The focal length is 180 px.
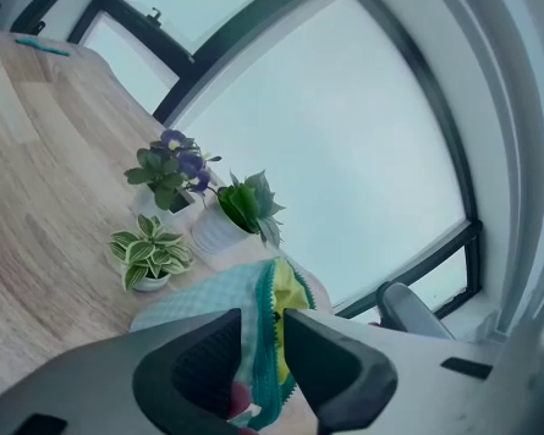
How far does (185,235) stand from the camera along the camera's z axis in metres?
0.315

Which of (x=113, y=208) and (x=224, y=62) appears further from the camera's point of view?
(x=224, y=62)

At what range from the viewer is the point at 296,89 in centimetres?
76.1

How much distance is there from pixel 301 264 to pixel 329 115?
0.874m

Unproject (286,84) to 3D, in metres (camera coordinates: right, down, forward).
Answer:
(0.073, -0.615, 0.753)

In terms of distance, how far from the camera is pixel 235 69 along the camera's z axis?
719 mm

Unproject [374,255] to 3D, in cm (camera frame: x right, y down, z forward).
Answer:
(68.3, 25.2, 113.2)

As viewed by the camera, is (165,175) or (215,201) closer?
(165,175)

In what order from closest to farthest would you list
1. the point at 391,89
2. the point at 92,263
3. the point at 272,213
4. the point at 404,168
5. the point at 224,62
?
the point at 92,263 < the point at 272,213 < the point at 224,62 < the point at 391,89 < the point at 404,168

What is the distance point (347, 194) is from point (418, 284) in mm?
995

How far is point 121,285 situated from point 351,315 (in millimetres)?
1474

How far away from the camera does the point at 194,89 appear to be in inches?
27.49

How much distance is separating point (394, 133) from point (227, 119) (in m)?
0.843

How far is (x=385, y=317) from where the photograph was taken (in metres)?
0.125

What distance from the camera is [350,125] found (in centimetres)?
81.8

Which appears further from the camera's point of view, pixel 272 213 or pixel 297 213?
pixel 297 213

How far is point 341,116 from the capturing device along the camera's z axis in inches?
31.66

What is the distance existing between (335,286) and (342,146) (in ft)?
3.089

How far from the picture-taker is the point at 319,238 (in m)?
1.084

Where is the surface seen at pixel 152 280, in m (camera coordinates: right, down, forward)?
(-0.131, 0.069, 0.173)

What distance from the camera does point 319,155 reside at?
34.89 inches

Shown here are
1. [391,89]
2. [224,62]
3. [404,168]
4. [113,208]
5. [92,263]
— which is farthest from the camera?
[404,168]

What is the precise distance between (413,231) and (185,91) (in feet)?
4.932
